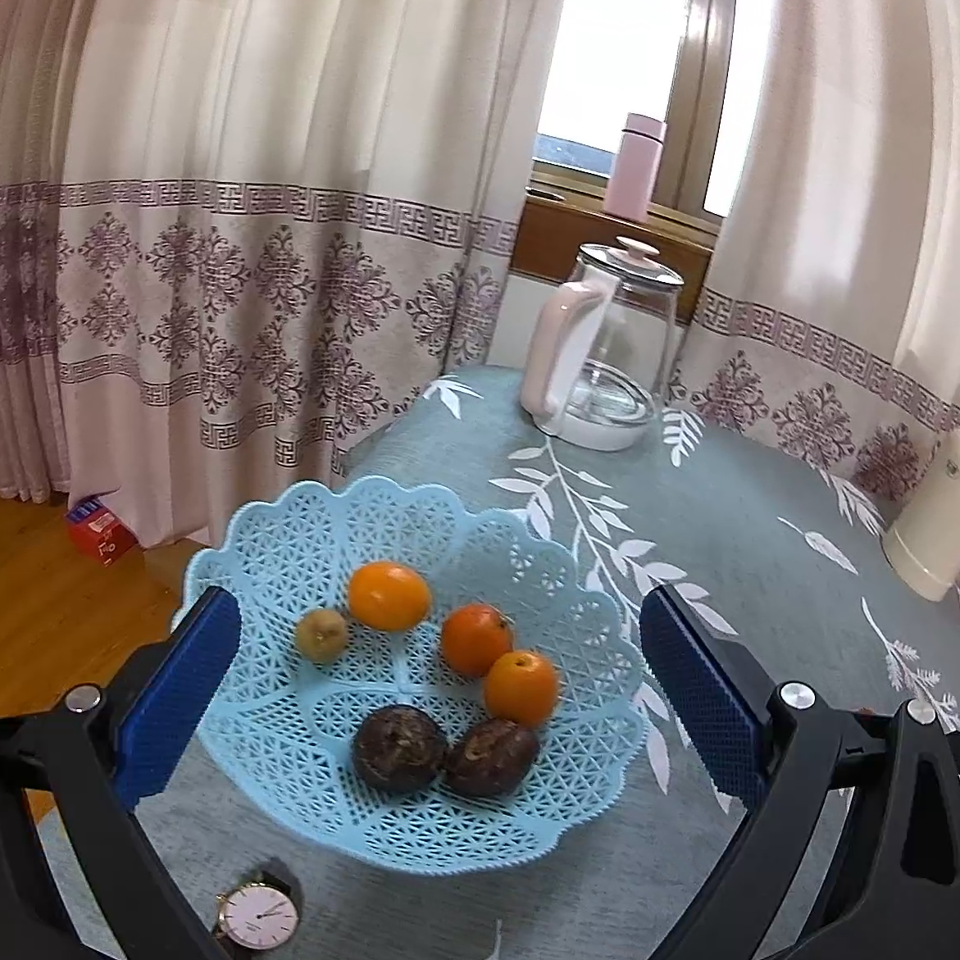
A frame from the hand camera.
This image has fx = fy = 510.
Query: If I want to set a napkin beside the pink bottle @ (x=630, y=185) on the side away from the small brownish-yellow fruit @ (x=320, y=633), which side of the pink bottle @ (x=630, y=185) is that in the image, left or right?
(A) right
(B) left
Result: A
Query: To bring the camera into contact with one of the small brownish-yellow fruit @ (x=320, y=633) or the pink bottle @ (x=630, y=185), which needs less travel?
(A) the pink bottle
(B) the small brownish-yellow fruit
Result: B
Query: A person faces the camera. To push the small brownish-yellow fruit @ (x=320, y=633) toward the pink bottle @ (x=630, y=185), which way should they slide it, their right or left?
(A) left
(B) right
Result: A
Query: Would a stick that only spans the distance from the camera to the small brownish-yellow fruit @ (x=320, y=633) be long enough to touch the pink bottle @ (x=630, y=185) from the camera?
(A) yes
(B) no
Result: B
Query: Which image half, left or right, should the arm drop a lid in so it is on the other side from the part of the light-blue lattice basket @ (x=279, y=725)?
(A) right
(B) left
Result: A
